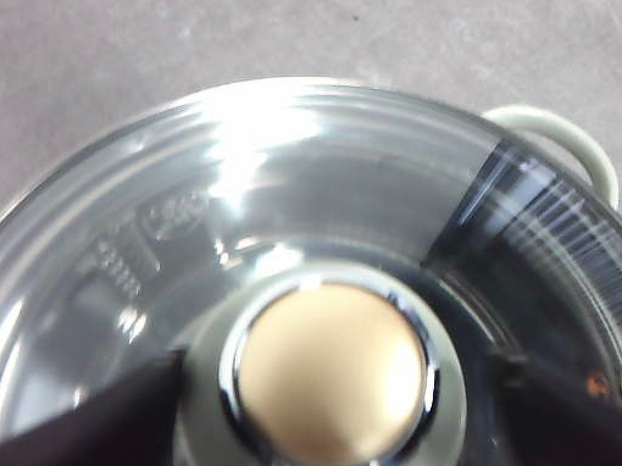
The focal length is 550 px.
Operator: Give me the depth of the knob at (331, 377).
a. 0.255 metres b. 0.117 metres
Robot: b
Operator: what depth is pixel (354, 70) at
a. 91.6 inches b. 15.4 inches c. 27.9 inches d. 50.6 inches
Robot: b
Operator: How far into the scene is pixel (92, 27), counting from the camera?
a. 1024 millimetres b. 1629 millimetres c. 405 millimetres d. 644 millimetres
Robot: c
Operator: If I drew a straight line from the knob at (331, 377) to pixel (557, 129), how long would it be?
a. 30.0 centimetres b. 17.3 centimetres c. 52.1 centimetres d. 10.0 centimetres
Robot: b
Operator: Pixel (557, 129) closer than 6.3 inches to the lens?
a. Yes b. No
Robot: b
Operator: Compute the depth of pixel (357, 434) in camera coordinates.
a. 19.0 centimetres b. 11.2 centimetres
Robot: b
